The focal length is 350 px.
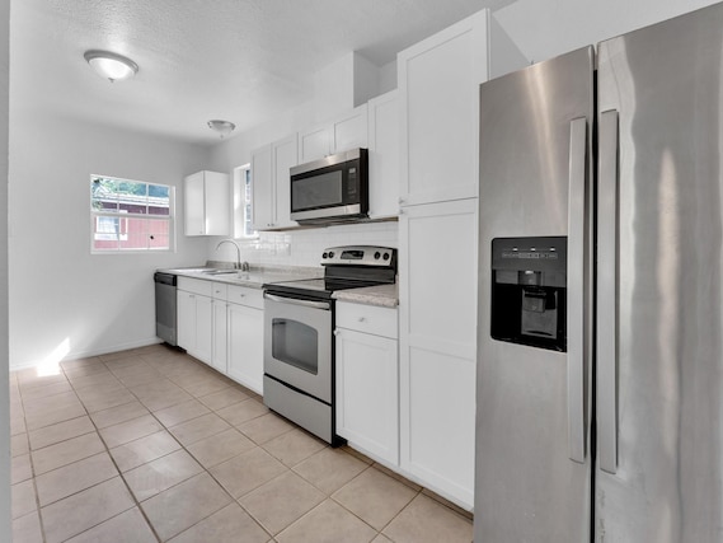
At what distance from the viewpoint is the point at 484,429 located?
1258 millimetres

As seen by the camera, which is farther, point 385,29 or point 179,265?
point 179,265

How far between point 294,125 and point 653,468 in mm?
3803

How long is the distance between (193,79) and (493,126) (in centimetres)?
289

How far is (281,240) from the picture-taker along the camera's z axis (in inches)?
152

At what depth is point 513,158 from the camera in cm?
117

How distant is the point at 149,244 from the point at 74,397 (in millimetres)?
2201

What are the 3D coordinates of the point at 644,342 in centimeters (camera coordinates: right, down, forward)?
(75, 19, 92)

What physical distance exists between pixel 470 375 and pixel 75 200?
183 inches

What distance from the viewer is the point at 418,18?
2258 mm

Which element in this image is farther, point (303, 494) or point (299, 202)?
point (299, 202)

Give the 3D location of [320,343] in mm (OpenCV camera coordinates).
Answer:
(-261, 464, 2211)

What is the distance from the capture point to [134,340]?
4418 mm

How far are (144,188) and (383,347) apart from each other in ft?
14.0

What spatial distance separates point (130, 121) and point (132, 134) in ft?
1.43

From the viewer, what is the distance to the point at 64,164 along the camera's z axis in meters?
3.87

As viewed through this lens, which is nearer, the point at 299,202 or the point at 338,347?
the point at 338,347

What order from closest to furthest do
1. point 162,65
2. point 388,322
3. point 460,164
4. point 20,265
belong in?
1. point 460,164
2. point 388,322
3. point 162,65
4. point 20,265

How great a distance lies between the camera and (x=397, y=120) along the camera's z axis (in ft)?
7.25

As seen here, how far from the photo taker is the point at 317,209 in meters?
2.69

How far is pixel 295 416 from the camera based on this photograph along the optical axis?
96.0 inches

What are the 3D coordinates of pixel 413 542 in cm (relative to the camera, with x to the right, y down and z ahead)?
(23, 118, 151)

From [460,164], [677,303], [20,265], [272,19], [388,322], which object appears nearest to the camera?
[677,303]
